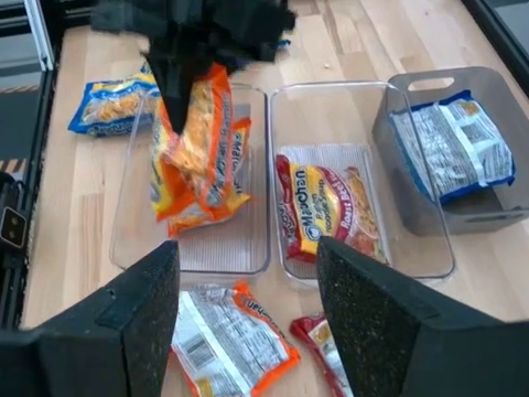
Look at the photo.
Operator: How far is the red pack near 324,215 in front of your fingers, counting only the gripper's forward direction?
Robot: approximately 27.3 cm
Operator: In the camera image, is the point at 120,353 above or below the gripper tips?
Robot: below
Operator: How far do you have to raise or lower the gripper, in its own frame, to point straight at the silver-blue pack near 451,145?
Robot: down by 3.7 cm
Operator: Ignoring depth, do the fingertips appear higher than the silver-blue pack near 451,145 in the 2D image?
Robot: no
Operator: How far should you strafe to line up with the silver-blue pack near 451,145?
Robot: right by 27.4 cm
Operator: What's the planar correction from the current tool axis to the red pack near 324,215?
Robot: right by 11.3 cm / down by 10.5 cm
